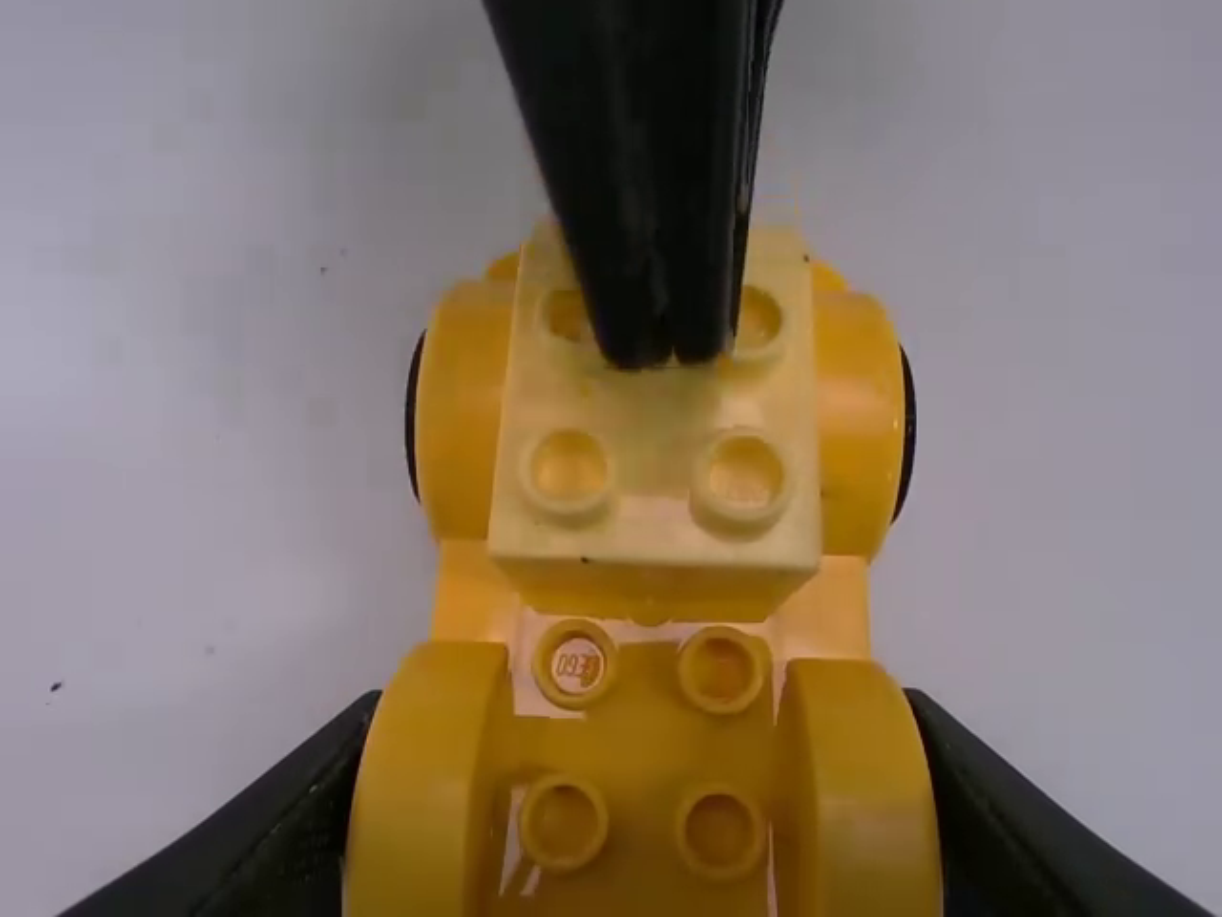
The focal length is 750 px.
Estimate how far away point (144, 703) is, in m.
0.107
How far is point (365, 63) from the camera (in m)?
0.141
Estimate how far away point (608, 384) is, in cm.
7.3
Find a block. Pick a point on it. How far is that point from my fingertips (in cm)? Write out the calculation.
Where the fingertips would meet: at (631, 736), depth ≈ 9.5 cm
Block: at (663, 486), depth ≈ 7.1 cm
Ahead = object depth - fingertip depth = 7.1 - 9.5 = -2.4 cm
Right of the fingertips ≈ 0.3 cm
Down from the fingertips ≈ -3.3 cm
Total distance = √(ahead² + right² + down²) = √((-2.4)² + 0.3² + (-3.3)²) = 4.1 cm
